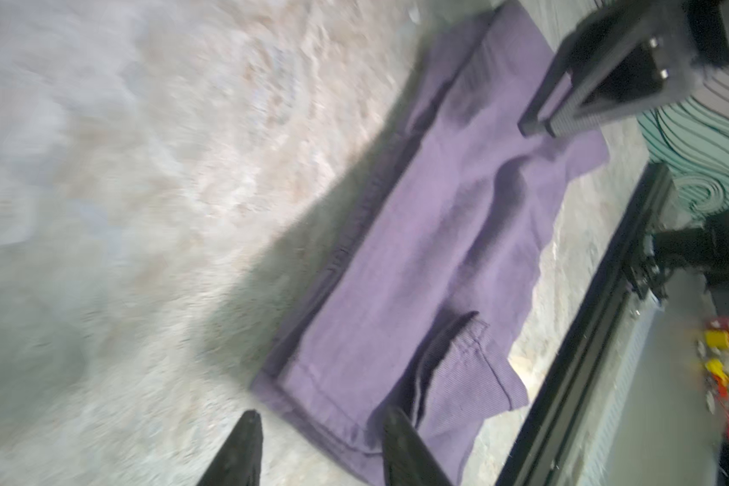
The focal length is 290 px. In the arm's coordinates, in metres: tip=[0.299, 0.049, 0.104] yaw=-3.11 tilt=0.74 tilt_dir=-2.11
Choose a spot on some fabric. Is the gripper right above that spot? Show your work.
Fabric: at (402, 327)
Spot straight below the gripper: (256, 359)
Gap right in the image: about 0.112 m
Gap up in the image: about 0.012 m
Image right, in the arm's axes = (cos(yaw), sin(yaw)) = (cos(-3.11), sin(-3.11)) = (-1.000, -0.032)
Image up, in the arm's axes = (-sin(yaw), cos(yaw)) = (0.032, -1.000)
Move = gap right * image right + gap up * image up = 0.112 * (-1.000, -0.032) + 0.012 * (0.032, -1.000) = (-0.112, -0.016) m
Goal = tip + move = (0.299, 0.049) + (-0.112, -0.016) = (0.187, 0.033) m
Length of the move = sqrt((-0.112)^2 + (-0.016)^2) = 0.113 m
Lined up (within 0.02 m)? 0.113 >= 0.02, so no
